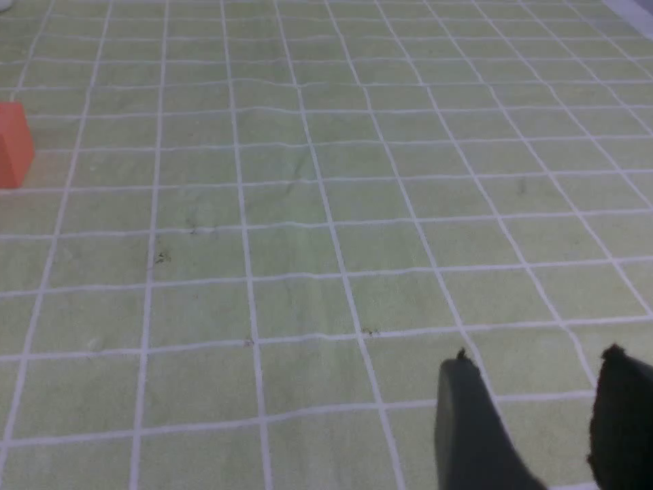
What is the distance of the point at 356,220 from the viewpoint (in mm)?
359

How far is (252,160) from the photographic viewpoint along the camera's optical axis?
39.4cm

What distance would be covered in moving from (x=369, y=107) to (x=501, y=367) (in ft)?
0.788

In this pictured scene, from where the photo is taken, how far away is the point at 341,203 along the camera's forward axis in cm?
36.9

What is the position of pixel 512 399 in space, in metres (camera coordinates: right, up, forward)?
(0.081, -0.068, 0.274)

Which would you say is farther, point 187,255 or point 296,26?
point 296,26

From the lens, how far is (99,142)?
0.397m

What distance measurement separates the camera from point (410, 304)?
311 millimetres

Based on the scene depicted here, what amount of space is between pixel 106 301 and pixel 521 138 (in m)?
0.307

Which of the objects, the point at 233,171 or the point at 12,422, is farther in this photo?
the point at 233,171

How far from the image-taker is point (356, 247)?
0.341m

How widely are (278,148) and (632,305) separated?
8.94 inches

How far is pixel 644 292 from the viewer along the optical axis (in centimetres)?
33.6

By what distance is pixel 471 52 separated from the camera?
1.815ft

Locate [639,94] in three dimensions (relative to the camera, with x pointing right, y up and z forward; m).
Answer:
(0.252, 0.121, 0.514)

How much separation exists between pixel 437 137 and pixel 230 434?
0.272 metres

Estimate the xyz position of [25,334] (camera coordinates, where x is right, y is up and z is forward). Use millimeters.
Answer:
(-138, -41, 277)

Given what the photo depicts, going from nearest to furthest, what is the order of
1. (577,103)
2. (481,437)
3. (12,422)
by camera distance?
1. (481,437)
2. (12,422)
3. (577,103)

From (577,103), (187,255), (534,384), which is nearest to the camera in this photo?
(534,384)

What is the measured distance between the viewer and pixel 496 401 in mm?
273

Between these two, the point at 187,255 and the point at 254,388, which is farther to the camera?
the point at 187,255

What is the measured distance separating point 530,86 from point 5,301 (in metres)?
0.417

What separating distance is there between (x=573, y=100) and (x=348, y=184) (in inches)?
8.94
